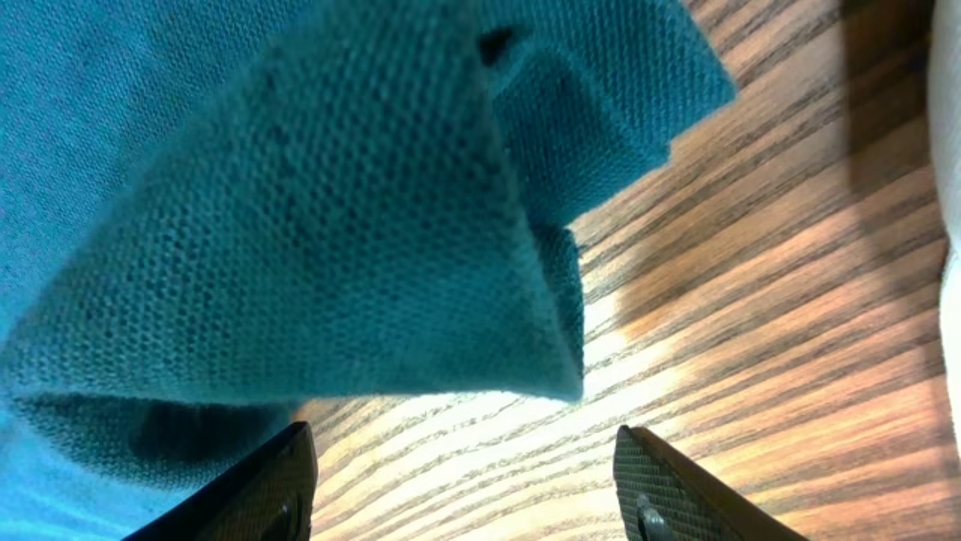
**In the image from the wrist camera, what shift lines the gripper up on the blue cloth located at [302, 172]? Round it.**
0.02 meters left; 0.06 meters up

**Estimate the distance between the camera and the blue cloth. Round it.**
0.06 meters

